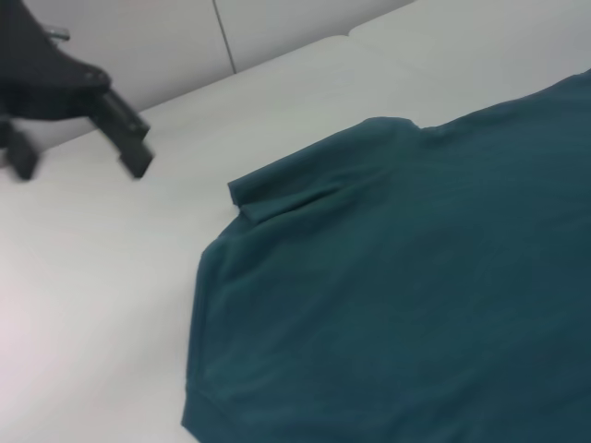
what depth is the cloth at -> 416 mm
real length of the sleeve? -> 195 mm
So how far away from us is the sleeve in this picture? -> 538 mm
